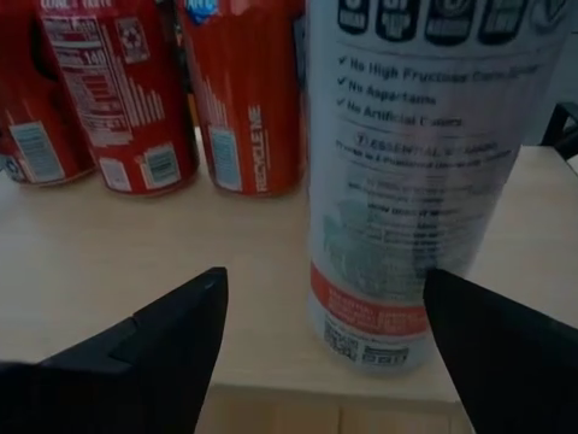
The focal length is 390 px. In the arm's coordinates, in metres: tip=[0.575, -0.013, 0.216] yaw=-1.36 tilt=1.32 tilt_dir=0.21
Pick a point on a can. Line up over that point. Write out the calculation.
Can: at (435, 181)
Spot straight below the gripper: (325, 418)
Gap right in the picture ≈ 0.024 m
Gap up in the picture ≈ 0.000 m
Picture right, in the arm's axes = (cos(yaw), sin(yaw)) = (cos(-1.36), sin(-1.36)) = (0.209, -0.978)
Picture up, in the arm's axes = (-sin(yaw), cos(yaw)) = (0.978, 0.209)
Move = gap right × picture right + gap up × picture up = 0.024 × (0.209, -0.978) + 0.000 × (0.978, 0.209) = (0.005, -0.023) m
Goal = tip + move = (0.575, -0.013) + (0.005, -0.023) = (0.580, -0.036) m
Length of the move = √(0.005² + (-0.023)²) = 0.024 m
Lined up before the move (within 0.02 m)? 0.024 ≥ 0.02, so no
